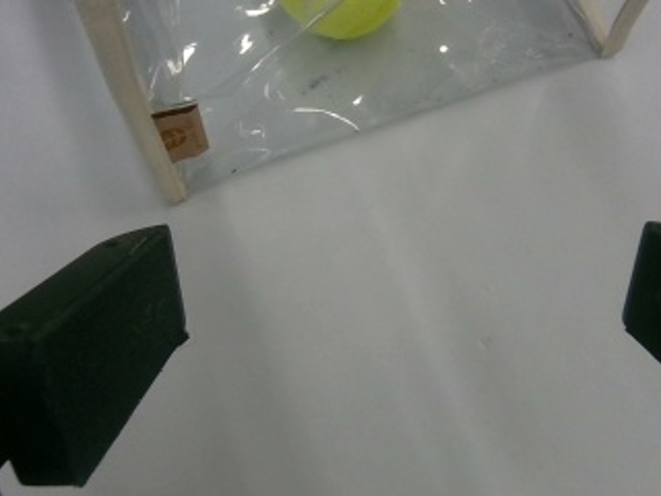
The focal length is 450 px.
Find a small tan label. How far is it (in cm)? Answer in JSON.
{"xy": [180, 131], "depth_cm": 17.4}
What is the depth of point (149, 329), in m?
0.076
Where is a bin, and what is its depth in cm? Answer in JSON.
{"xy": [368, 94], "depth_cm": 23.2}
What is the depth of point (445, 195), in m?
0.223
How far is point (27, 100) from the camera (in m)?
0.226
